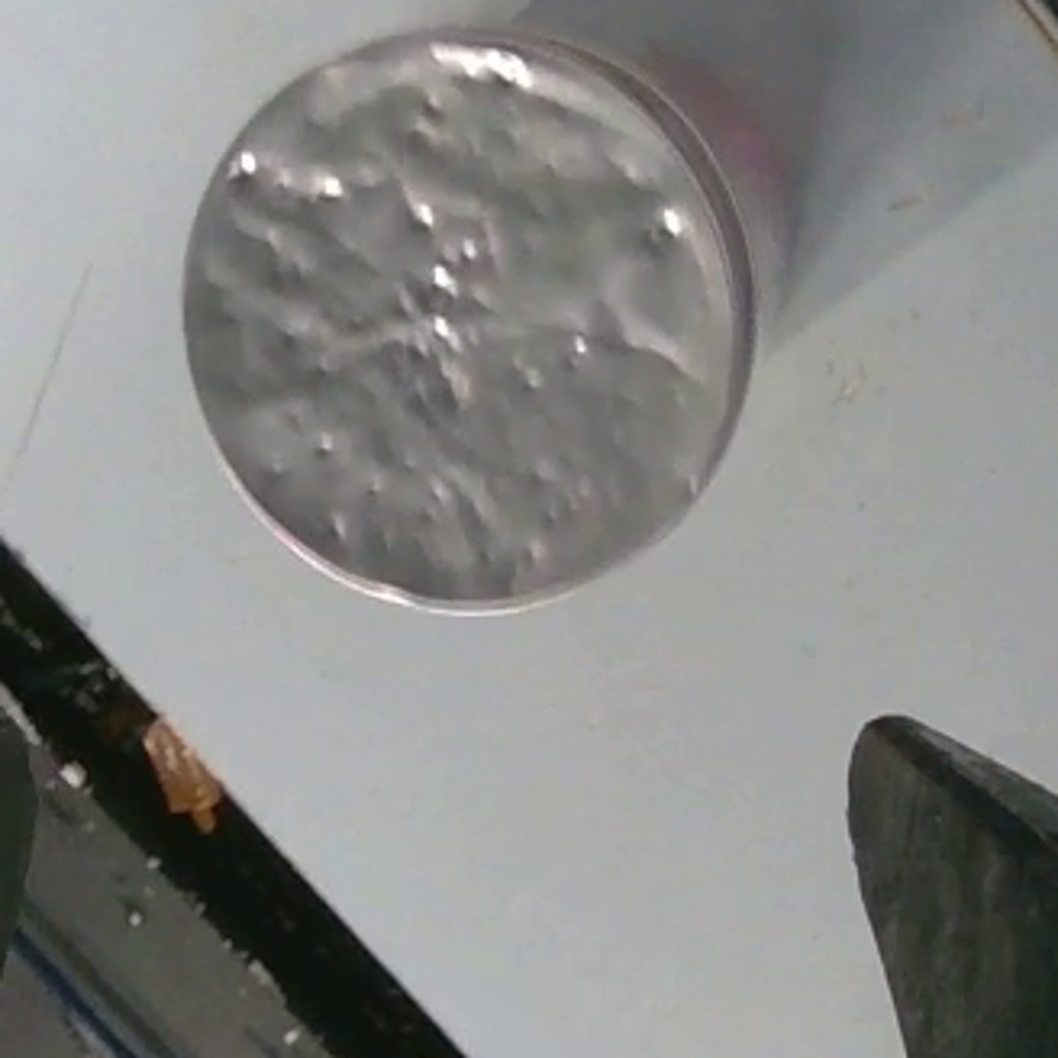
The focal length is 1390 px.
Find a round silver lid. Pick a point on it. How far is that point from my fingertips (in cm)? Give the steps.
Where the fingertips would meet: pixel (433, 747), depth ≈ 14.9 cm
Round silver lid: pixel (462, 288), depth ≈ 19.7 cm
Ahead = object depth − fingertip depth = 19.7 − 14.9 = 4.8 cm
Right of the fingertips ≈ 0.4 cm
Down from the fingertips ≈ -5.9 cm
Distance = √(ahead² + right² + down²) = √(4.8² + 0.4² + (-5.9)²) = 7.6 cm
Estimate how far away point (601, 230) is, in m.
0.19
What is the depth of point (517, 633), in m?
0.33
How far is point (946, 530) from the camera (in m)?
0.29
